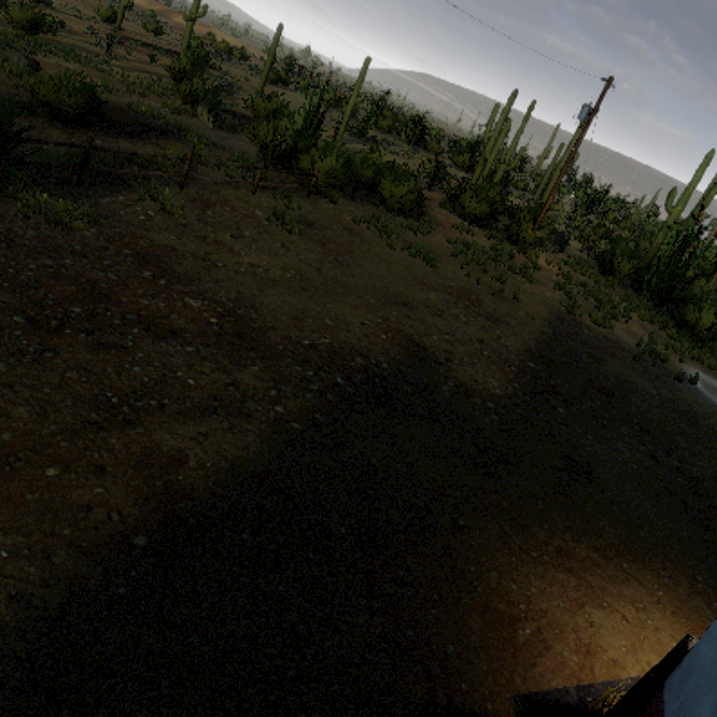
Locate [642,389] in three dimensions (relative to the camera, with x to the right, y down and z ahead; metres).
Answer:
(7.18, 0.72, 14.20)

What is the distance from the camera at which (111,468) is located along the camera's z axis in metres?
5.44

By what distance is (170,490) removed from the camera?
5.49 metres

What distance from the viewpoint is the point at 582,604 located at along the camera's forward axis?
6199mm

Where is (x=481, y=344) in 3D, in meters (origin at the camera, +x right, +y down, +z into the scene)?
(2.71, -0.37, 12.50)

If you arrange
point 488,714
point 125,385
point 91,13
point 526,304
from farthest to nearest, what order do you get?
point 91,13, point 526,304, point 125,385, point 488,714

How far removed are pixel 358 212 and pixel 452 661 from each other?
50.9 ft

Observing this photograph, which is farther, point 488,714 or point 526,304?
point 526,304

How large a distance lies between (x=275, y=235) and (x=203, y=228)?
1.96 meters

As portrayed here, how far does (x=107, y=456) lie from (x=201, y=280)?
15.8ft

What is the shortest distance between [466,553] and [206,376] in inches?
143

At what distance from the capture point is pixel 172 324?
8.24 metres

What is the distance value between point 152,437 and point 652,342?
18.7 metres

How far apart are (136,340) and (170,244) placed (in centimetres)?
381

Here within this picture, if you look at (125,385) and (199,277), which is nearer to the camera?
(125,385)

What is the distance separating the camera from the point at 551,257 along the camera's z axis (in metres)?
26.7

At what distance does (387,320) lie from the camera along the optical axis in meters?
11.5

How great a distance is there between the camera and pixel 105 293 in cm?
836

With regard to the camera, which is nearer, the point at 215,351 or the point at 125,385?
the point at 125,385

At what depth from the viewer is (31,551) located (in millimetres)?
4561

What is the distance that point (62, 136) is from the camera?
14276 millimetres

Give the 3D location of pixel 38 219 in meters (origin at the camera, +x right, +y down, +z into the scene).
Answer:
(-5.23, -2.36, 9.80)

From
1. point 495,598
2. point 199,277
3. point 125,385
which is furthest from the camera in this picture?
point 199,277
